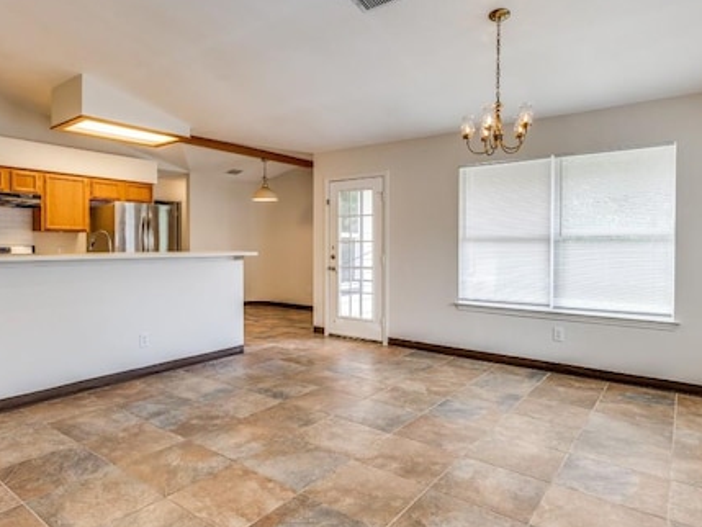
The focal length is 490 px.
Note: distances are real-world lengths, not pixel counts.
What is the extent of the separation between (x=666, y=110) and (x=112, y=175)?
6.37 m

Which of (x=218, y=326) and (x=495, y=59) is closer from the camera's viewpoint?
(x=495, y=59)

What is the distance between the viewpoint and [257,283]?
954 centimetres

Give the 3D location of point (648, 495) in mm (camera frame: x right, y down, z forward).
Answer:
(1432, 1133, 2547)

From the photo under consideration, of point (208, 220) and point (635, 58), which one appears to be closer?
point (635, 58)

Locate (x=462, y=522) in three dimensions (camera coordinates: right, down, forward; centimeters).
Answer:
(47, 113, 217)

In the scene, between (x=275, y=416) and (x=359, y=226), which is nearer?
(x=275, y=416)

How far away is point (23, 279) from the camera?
342 centimetres

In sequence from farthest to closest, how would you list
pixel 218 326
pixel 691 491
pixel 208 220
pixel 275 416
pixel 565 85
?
pixel 208 220
pixel 218 326
pixel 565 85
pixel 275 416
pixel 691 491

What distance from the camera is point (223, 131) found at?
18.9 feet

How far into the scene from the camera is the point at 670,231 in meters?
4.37

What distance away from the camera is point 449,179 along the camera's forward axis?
554 cm

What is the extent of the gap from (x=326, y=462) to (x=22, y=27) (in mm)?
4104

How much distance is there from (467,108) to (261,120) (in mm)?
2142

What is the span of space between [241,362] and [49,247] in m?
3.58

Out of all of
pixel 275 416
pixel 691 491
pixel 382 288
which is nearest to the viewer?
pixel 691 491

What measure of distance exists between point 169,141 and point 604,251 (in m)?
4.72

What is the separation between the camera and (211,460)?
2624 millimetres

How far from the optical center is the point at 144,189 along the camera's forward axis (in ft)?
23.6

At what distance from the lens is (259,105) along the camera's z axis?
497 cm

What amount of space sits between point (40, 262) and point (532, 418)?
3.77 metres

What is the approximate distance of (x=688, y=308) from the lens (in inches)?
170

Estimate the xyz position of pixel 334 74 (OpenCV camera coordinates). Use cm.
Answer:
(-16, -162, 430)
